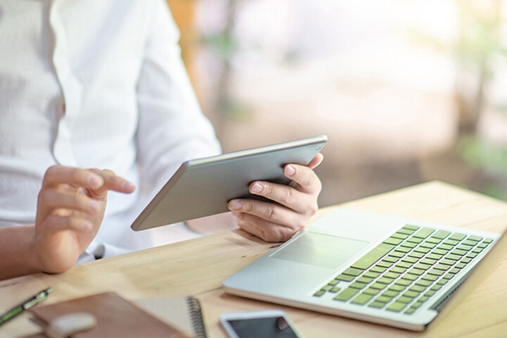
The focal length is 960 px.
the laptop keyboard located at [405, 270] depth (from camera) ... 98.6 cm
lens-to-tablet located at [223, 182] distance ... 103.0 cm
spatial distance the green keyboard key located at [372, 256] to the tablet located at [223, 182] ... 17.8 cm
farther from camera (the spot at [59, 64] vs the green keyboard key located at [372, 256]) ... the spot at [59, 64]
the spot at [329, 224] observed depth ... 114.3 cm
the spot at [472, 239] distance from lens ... 108.0 cm
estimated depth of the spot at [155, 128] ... 137.3 cm
